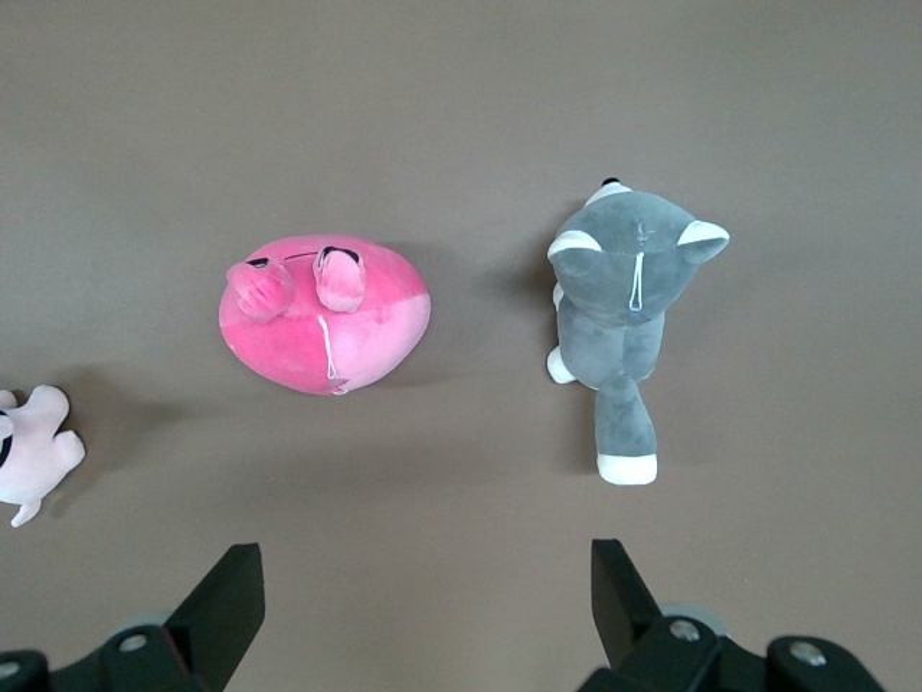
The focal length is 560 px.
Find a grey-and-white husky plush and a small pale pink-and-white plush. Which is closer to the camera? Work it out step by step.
Grey-and-white husky plush: at (627, 297), depth ≈ 44.8 cm
Small pale pink-and-white plush: at (28, 451), depth ≈ 55.4 cm
Depths: 44.8 < 55.4
Answer: grey-and-white husky plush
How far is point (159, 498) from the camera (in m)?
0.620
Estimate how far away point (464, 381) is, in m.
0.601
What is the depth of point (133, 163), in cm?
58.8
